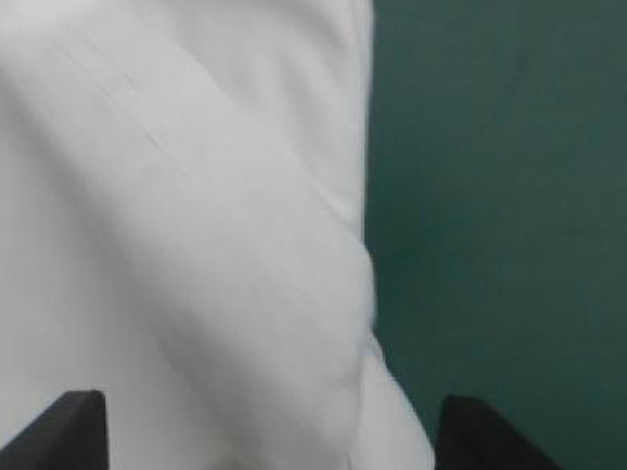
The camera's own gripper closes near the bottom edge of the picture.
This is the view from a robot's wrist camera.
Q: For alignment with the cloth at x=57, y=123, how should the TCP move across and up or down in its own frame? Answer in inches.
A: Shift 2.1 inches to the left and 1.2 inches up.
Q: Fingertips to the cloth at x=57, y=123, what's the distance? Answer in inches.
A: 4.4 inches from the fingertips.
